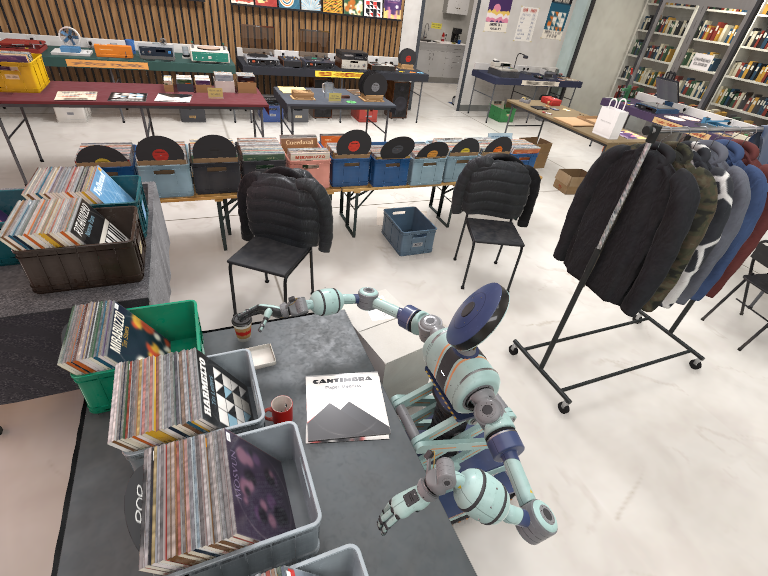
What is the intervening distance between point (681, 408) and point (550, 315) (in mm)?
1017

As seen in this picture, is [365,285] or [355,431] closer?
[355,431]

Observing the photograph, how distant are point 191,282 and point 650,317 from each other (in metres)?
3.500

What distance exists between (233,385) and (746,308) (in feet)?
14.112

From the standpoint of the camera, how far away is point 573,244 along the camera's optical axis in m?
2.300

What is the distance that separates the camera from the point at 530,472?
2.154m

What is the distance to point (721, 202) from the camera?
180.2 cm

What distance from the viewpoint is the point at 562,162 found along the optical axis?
649.0cm

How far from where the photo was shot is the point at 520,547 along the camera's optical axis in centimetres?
185.3

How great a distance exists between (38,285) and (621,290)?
103.28 inches

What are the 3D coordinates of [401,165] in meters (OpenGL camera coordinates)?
(0.153, 1.072, -3.626)

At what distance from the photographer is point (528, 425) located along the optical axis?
7.845 ft

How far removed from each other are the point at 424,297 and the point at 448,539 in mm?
2080

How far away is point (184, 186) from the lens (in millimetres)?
3082

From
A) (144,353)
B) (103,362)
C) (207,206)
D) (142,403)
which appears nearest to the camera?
(142,403)

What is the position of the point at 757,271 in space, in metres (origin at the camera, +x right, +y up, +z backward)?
(3.821, 0.169, -4.239)

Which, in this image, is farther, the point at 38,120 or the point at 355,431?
the point at 38,120

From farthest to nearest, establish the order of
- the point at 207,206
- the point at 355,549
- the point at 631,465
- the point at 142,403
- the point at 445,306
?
the point at 207,206 → the point at 445,306 → the point at 631,465 → the point at 142,403 → the point at 355,549

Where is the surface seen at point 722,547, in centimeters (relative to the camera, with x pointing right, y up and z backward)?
(159.3, -122.1, -194.9)

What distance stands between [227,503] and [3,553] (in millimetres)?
1316

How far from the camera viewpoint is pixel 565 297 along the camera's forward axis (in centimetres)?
348.5

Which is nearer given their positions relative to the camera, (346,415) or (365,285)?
(346,415)

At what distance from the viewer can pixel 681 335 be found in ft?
10.613
